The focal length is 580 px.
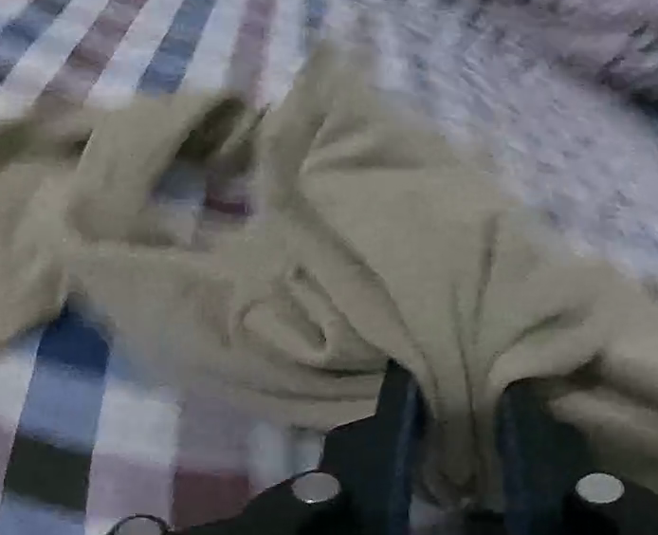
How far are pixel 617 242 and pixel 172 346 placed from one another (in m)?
0.374

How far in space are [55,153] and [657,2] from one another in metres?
0.836

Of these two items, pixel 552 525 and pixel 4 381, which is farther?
pixel 4 381

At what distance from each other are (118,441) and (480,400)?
108 mm

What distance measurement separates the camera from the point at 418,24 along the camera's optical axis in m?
0.589

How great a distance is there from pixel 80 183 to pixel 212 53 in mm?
184

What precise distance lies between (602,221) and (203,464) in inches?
15.38

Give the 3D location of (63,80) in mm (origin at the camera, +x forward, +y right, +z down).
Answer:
(285, -150, -97)

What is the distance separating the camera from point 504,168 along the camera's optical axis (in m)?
0.421

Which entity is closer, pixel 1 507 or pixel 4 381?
pixel 1 507

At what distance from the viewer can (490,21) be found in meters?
0.714

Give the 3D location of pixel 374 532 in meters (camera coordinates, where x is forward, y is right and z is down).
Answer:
(0.078, 0.005, 0.038)

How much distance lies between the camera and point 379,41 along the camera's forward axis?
19.68 inches

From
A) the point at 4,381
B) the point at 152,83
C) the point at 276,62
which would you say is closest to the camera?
the point at 4,381

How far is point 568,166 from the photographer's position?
1.628ft

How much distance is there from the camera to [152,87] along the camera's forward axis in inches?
12.31

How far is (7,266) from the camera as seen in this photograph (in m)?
0.188

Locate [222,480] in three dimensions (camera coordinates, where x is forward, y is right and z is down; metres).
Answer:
(0.169, -0.034, 0.064)

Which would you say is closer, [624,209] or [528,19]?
[624,209]

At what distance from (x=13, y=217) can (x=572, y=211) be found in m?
0.385

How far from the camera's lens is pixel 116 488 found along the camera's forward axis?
0.501 ft

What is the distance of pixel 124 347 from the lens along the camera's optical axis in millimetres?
189

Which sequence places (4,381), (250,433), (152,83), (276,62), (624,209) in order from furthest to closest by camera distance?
(624,209) > (276,62) > (152,83) > (250,433) > (4,381)
